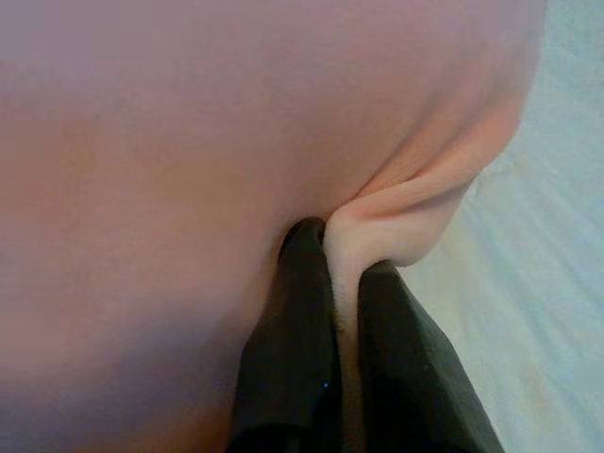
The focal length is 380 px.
> How far do you reckon the spot at x=327, y=159 is from the spot at x=241, y=151 (mm)? Roughly is fine.
Approx. 20 mm.
> How far is it from the spot at x=261, y=282 over to the spot at x=129, y=389 (mm)? Roughly is fine.
Approx. 32 mm.
> camera to the spot at x=327, y=159 distance pls
Measure in mm. Roughly is fine.
Approx. 87 mm.
> What is the distance between the camera and the spot at x=241, y=151 (mm)? Roughly is fine.
Approx. 79 mm.
> Quick one: depth of the spot at x=129, y=389 (mm)? Roughly is fine.
Approx. 73 mm.
> Find the distance between the spot at x=308, y=283 and the camera. Measure in mm. Roughly is fine.
Approx. 68 mm.
